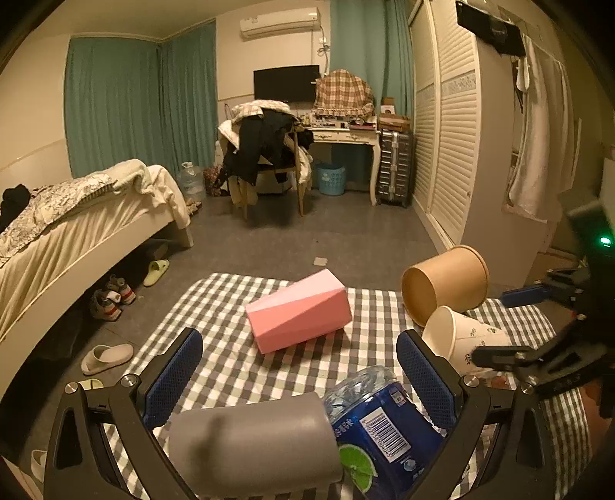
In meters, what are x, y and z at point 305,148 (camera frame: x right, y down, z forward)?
(0.041, -0.885, 1.675)

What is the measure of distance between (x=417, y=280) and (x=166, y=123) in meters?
3.56

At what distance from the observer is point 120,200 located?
0.88m

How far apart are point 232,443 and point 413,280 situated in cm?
24.5

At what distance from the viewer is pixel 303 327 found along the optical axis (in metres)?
0.22

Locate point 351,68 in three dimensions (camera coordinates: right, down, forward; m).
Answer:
(0.526, -1.977, 1.761)

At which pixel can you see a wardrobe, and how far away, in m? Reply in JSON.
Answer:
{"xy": [454, 127], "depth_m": 1.062}

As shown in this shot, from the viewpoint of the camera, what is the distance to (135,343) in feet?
2.62

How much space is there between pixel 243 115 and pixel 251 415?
5.051 feet

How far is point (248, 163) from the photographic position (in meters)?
1.39

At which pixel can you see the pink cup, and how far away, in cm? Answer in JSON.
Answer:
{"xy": [300, 315], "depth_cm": 21.4}

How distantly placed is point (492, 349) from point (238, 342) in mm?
242

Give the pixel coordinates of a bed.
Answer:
(77, 219)

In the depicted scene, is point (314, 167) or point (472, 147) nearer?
point (472, 147)

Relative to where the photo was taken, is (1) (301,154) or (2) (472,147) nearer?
(2) (472,147)

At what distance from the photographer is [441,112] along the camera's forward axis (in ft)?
3.95

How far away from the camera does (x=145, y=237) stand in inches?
42.47

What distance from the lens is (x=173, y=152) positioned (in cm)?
273.5

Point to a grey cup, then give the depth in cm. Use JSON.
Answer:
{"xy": [253, 442], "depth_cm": 10.2}

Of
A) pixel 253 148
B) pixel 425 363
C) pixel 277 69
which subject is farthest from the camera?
pixel 277 69

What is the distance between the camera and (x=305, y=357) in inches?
9.00
